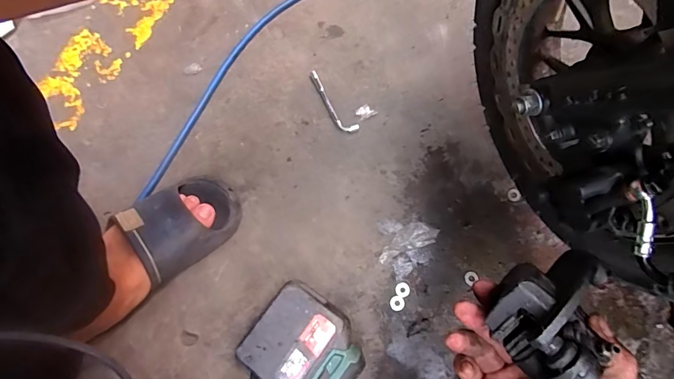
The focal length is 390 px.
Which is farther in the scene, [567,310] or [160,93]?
[160,93]

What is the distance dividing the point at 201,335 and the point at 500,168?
475mm

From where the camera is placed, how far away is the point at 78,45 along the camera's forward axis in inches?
25.39

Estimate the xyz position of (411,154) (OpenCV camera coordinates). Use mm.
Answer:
(111, -52, 584)

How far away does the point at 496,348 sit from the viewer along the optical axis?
0.998 ft

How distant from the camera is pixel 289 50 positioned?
63.7 cm

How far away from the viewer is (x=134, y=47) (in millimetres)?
642

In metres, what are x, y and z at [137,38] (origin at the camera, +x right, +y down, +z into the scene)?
(-0.328, -0.249, 0.646)

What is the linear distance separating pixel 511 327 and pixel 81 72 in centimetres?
70.3

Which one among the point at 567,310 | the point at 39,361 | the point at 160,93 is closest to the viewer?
the point at 567,310

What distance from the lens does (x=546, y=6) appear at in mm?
403

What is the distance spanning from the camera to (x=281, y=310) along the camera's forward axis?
455 millimetres

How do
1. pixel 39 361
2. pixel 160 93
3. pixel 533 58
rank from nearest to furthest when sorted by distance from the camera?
pixel 533 58 < pixel 39 361 < pixel 160 93

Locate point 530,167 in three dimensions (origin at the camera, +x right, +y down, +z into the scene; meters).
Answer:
(0.214, -0.024, 0.435)

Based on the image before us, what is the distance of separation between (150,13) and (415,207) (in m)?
0.543

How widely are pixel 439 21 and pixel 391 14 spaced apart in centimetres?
7.9

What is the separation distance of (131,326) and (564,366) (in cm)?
50.8

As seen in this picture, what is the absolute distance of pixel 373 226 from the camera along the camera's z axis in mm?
555

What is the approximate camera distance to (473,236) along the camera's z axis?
1.798 ft

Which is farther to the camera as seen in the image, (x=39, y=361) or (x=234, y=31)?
(x=234, y=31)

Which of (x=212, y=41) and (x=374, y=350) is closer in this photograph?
(x=374, y=350)

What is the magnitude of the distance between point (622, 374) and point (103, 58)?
2.471 ft

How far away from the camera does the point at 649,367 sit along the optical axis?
50.2 cm
